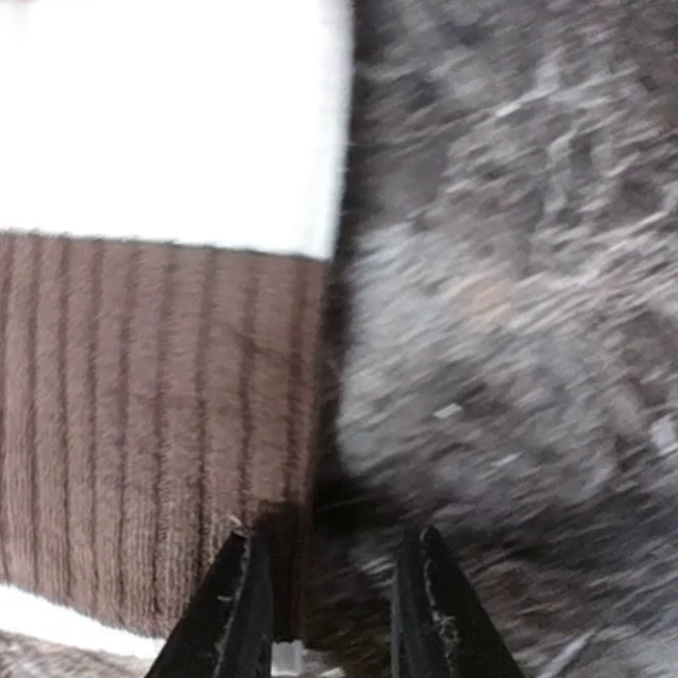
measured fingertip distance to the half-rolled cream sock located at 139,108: 7.5 cm
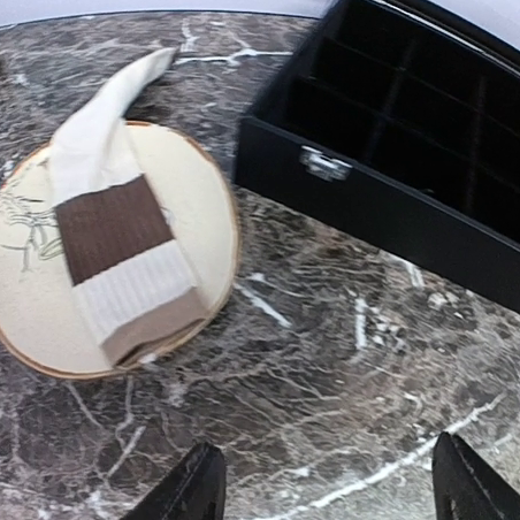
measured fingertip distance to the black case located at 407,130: 27.2 cm
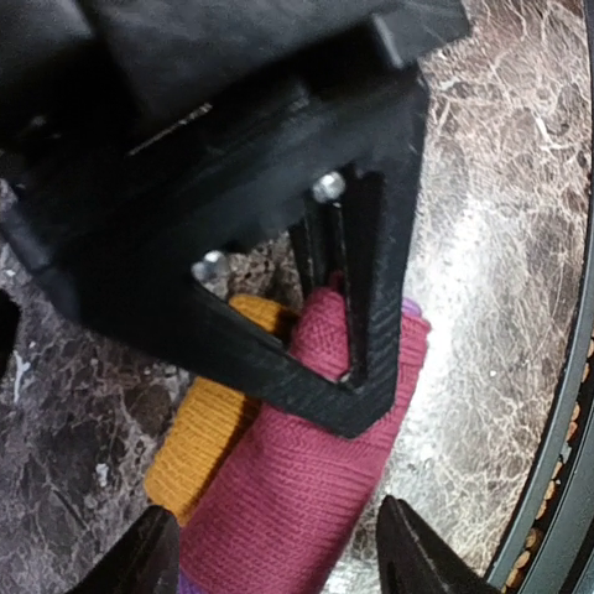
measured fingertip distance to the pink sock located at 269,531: 0.4 cm
